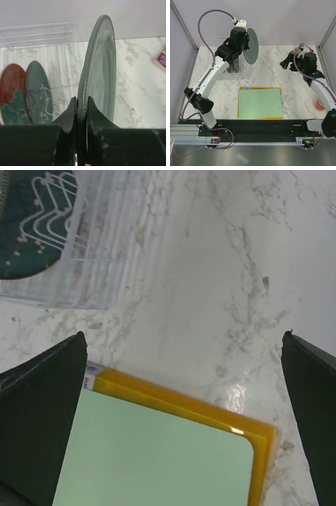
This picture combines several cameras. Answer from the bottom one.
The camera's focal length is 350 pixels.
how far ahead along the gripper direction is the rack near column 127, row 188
about 36.0 cm
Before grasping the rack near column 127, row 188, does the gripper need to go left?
yes
